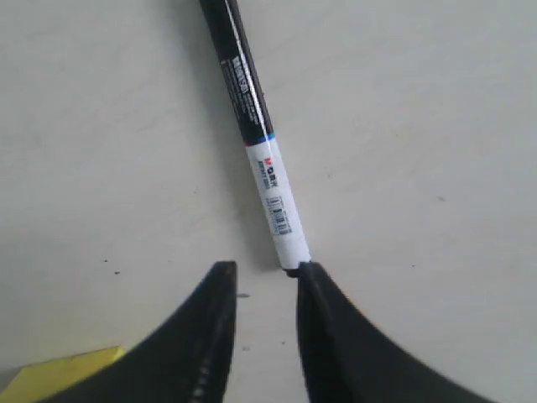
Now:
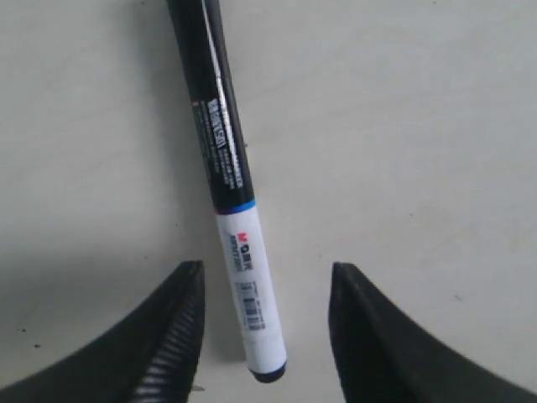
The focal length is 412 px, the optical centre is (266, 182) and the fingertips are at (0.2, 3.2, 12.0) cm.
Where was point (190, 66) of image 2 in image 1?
[217, 34]
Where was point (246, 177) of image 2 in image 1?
[266, 115]
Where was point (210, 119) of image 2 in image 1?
[235, 72]
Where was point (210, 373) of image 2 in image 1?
[253, 282]
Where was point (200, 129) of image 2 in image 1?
[228, 81]
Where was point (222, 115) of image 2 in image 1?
[244, 68]
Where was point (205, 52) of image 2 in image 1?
[226, 22]
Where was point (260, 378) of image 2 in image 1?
[291, 274]
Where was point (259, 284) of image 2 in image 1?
[284, 198]
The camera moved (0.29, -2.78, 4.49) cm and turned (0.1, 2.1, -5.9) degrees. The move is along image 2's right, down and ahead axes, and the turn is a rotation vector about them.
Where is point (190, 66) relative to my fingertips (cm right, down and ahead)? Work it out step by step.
Match in image 1: (217, 34)
Lens distortion: small
Corrected for the turn = (217, 34) rotated by (-0.1, -2.1, 5.9) degrees = (217, 29)
Parallax in y = 29 − 66 = -37 px
Pixels from centre = 29 − 182 = -153 px
Depth = (focal length × move down − pixels from centre × move ahead) ÷ parallax = (412 × (-2.78) − (-153) × 4.49) ÷ (-37) = (-1145.36 − (-686.97)) ÷ (-37) = -458.39 ÷ (-37) = 12.4 cm
Right of the camera = (x − centre x) × depth ÷ focal length = (190 − 266) × 12.4 ÷ 412 = -2.3 cm
Down from the camera = (y − centre y) × depth ÷ focal length = (66 − 182) × 12.4 ÷ 412 = -3.5 cm
From the fingertips = (right, down, depth) − fingertips = (-2.3, -3.5, 12.4) − (0.2, 3.2, 12.0) = (-2.5, -6.7, 0.4) cm
Would the fingertips close on that exact spot? no
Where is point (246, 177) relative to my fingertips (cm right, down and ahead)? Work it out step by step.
Match in image 1: (266, 115)
Lens distortion: small
Corrected for the turn = (266, 115) rotated by (-0.1, -2.1, 5.9) degrees = (258, 115)
Parallax in y = 115 − 177 = -62 px
Pixels from centre = 115 − 182 = -67 px
Depth = (focal length × move down − pixels from centre × move ahead) ÷ parallax = (412 × (-2.78) − (-67) × 4.49) ÷ (-62) = (-1145.36 − (-300.83)) ÷ (-62) = -844.53 ÷ (-62) = 13.6 cm
Right of the camera = (x − centre x) × depth ÷ focal length = (246 − 266) × 13.6 ÷ 412 = -0.7 cm
Down from the camera = (y − centre y) × depth ÷ focal length = (177 − 182) × 13.6 ÷ 412 = -0.2 cm
From the fingertips = (right, down, depth) − fingertips = (-0.7, -0.2, 13.6) − (0.2, 3.2, 12.0) = (-0.9, -3.4, 1.6) cm
Would the fingertips close on that exact spot? no
